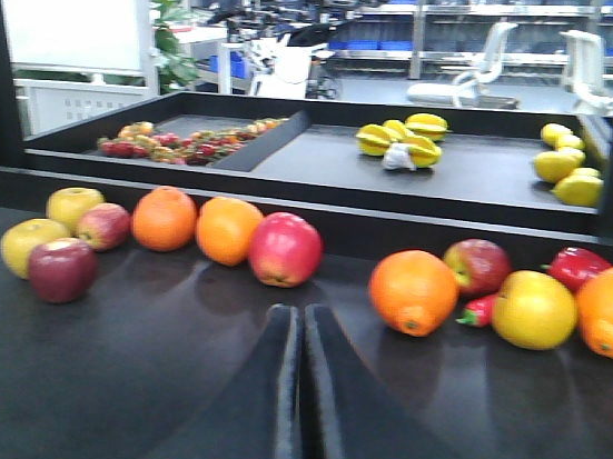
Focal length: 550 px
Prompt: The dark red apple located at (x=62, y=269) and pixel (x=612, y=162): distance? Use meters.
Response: 0.68 m

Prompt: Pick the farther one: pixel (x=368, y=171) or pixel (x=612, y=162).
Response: pixel (x=368, y=171)

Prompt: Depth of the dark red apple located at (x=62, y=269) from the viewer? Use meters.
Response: 0.65 m

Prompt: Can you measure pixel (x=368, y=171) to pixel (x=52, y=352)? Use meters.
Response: 0.76 m

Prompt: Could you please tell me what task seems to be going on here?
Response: The gripper seems to be reaching toward a display of fruit, perhaps to pick or sort a piece.

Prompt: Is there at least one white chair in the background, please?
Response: Yes, there is.

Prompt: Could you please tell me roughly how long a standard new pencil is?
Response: A standard new pencil is roughly 19 centimetres long.

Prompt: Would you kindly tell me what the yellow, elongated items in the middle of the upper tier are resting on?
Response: They are resting on a dark, flat shelf with a raised edge.

